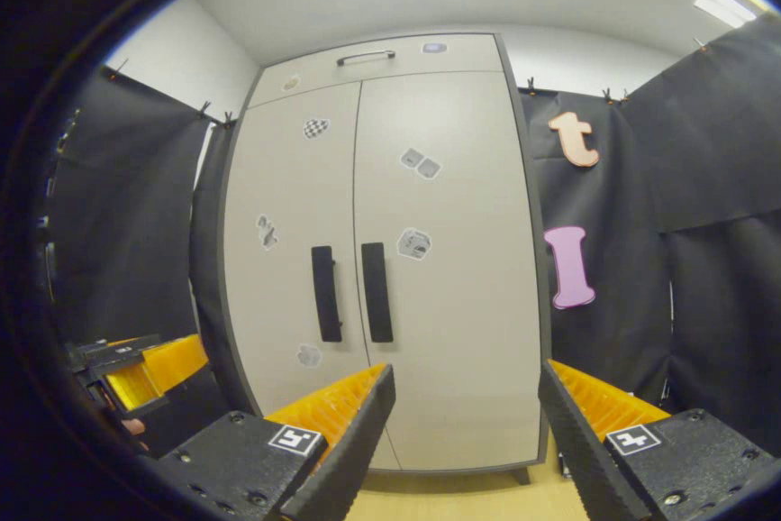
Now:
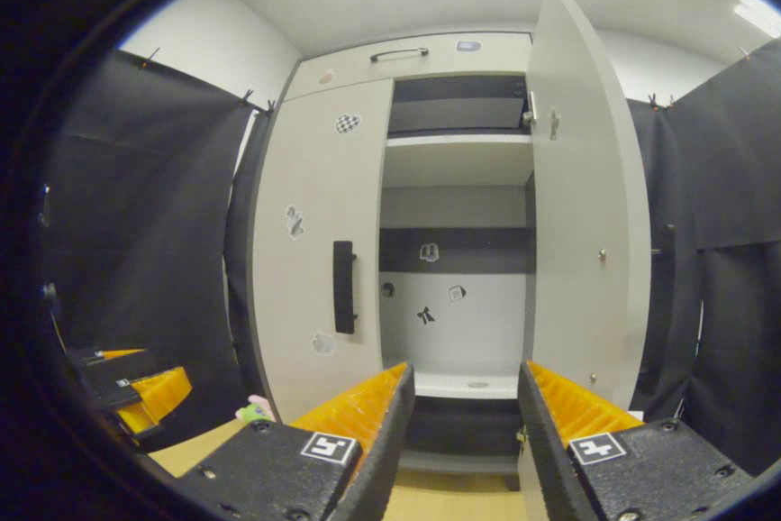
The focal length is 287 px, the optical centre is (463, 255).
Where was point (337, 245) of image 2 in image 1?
[315, 251]
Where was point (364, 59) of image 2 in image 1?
[330, 64]
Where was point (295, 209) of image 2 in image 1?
[267, 219]
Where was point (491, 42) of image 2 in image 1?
[456, 44]
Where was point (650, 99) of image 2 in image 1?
[604, 94]
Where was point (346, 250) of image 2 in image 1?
[325, 255]
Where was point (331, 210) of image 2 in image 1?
[305, 217]
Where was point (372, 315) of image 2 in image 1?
[357, 321]
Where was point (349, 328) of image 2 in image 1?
[336, 336]
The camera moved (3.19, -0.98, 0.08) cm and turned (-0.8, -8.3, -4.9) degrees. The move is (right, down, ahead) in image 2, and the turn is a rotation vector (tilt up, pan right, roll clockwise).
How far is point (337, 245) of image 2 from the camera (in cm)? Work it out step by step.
Match in image 1: (315, 251)
Lens distortion: too large to triangulate
Depth by eye ≈ 36.8 cm
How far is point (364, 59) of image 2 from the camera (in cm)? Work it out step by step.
Match in image 1: (330, 64)
Lens distortion: too large to triangulate
Depth by eye ≈ 41.8 cm
